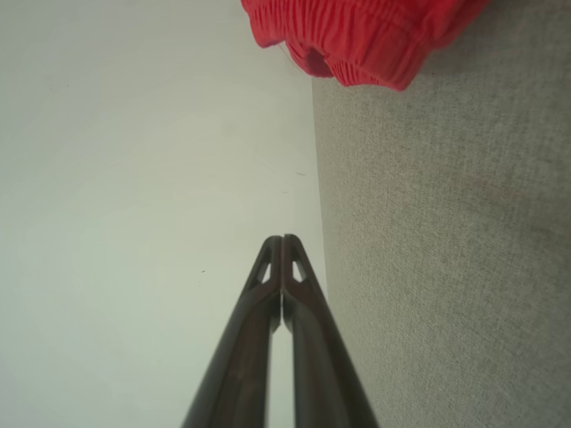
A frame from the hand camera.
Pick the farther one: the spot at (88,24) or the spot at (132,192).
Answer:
spot at (132,192)
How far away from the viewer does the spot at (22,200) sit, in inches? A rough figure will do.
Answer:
19
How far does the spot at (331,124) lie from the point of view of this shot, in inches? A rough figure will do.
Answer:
12
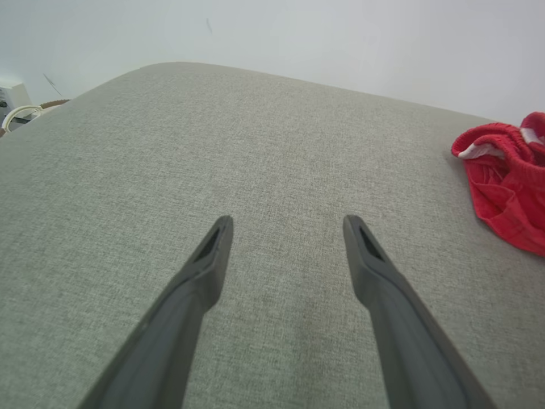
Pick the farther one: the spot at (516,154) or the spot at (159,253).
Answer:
spot at (516,154)
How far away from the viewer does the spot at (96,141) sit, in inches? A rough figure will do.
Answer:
9
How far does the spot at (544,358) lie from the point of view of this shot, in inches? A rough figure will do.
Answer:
5
